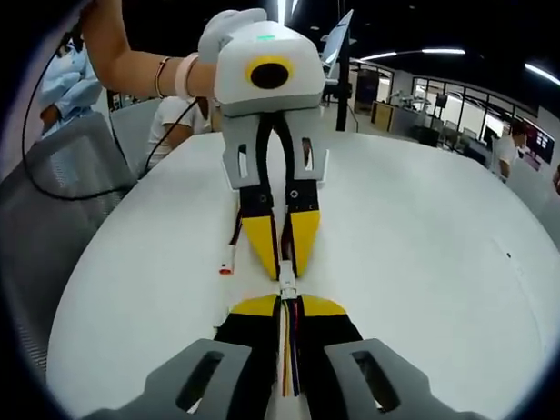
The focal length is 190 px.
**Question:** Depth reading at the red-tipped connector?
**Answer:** ~15.1 cm

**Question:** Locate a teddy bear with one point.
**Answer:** I can't tell, because I don't see any teddy bear.

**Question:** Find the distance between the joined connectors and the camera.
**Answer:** ~12.4 cm

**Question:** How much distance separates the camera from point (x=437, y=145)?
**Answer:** ~309.5 cm

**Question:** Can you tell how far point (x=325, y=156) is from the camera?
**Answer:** ~14.0 cm

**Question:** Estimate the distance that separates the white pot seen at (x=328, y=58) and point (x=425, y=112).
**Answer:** This photo doesn't show any white pot.

